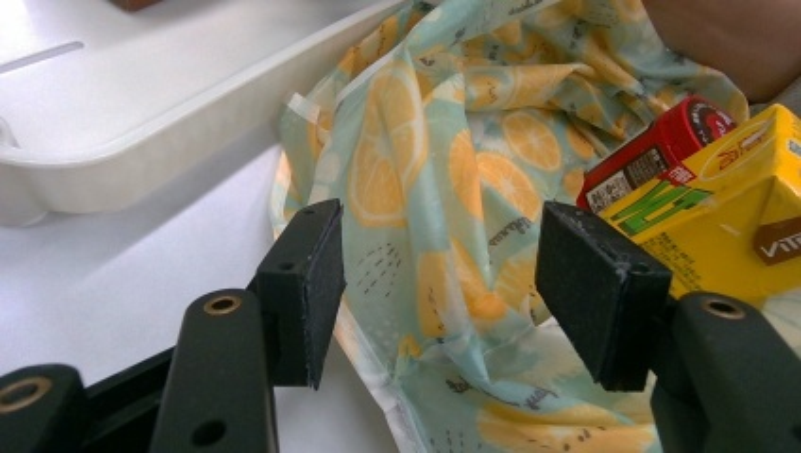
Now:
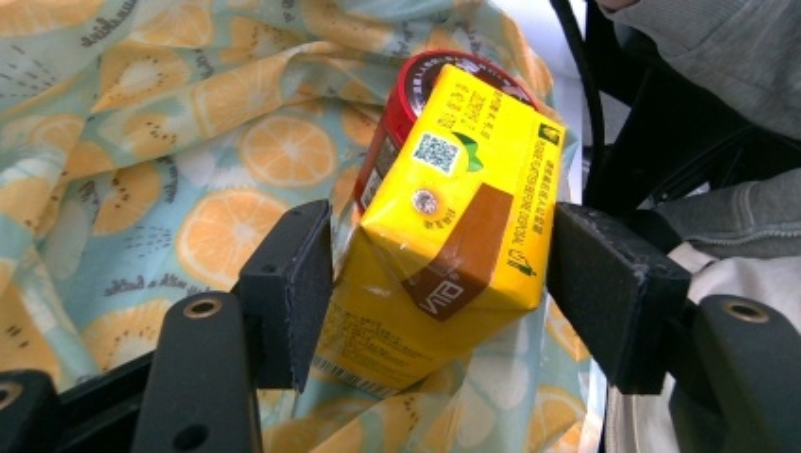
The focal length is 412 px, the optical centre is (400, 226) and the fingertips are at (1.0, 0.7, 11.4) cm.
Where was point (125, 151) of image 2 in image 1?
[472, 97]
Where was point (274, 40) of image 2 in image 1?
[541, 57]
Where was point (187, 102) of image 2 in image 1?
[512, 77]
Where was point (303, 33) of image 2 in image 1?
[571, 58]
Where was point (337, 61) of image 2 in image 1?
[589, 85]
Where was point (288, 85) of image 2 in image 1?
[552, 91]
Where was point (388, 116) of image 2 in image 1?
[659, 132]
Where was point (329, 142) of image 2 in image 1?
[557, 145]
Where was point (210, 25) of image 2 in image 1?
[519, 33]
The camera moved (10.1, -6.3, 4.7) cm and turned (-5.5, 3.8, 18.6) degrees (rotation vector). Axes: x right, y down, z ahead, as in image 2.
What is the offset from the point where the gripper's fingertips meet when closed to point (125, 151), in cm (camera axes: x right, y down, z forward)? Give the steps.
Match in image 1: (472, 97)
Lens distortion: small
With the camera's turn undone = (472, 97) rotated by (5.5, -3.8, -18.6) degrees = (394, 41)
Disparity in x = 394 − 125 = 269 px
Pixels from centre = 394 − 400 = -6 px
Depth = (focal length × move right − pixels from centre × move ahead) / disparity = (412 × 10.1 − (-6) × 4.7) / 269 = (4161.2 − (-28.2)) / 269 = 4189.4 / 269 = 15.6 cm
Right of the camera = (x − centre x) × depth / focal length = (125 − 400) × 15.6 / 412 = -10.4 cm
Down from the camera = (y − centre y) × depth / focal length = (151 − 226) × 15.6 / 412 = -2.8 cm
Offset = (right, down, depth) − fingertips = (-10.4, -2.8, 15.6) − (1.0, 0.7, 11.4) = (-11.4, -3.5, 4.2) cm
If I closed now, would that point be between the fingertips? no
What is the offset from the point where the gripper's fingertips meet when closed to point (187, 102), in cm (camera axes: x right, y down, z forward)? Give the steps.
Match in image 1: (512, 77)
Lens distortion: small
With the camera's turn undone = (512, 77) rotated by (5.5, -3.8, -18.6) degrees = (427, 8)
Disparity in x = 427 − 187 = 240 px
Pixels from centre = 427 − 400 = 27 px
Depth = (focal length × move right − pixels from centre × move ahead) / disparity = (412 × 10.1 − 27 × 4.7) / 240 = (4161.2 − 126.9) / 240 = 4034.3 / 240 = 16.8 cm
Right of the camera = (x − centre x) × depth / focal length = (187 − 400) × 16.8 / 412 = -8.7 cm
Down from the camera = (y − centre y) × depth / focal length = (102 − 226) × 16.8 / 412 = -5.1 cm
Offset = (right, down, depth) − fingertips = (-8.7, -5.1, 16.8) − (1.0, 0.7, 11.4) = (-9.7, -5.8, 5.4) cm
If I closed now, would that point be between the fingertips? no
